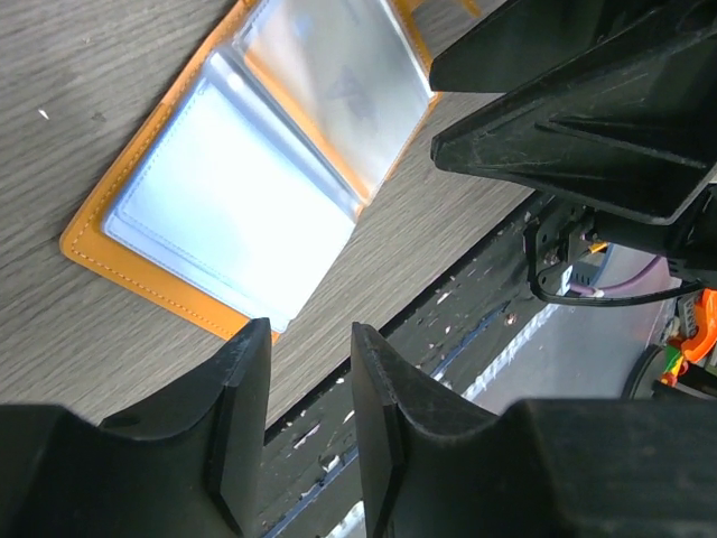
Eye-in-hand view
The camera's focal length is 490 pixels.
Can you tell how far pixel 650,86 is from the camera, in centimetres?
Around 15.0 centimetres
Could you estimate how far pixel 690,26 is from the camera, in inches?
Around 5.1 inches
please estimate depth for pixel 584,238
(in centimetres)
Around 40.7 centimetres
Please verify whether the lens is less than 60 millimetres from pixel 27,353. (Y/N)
N
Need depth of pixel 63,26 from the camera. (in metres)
Around 0.129 metres
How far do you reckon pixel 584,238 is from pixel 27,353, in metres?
Around 0.391 metres
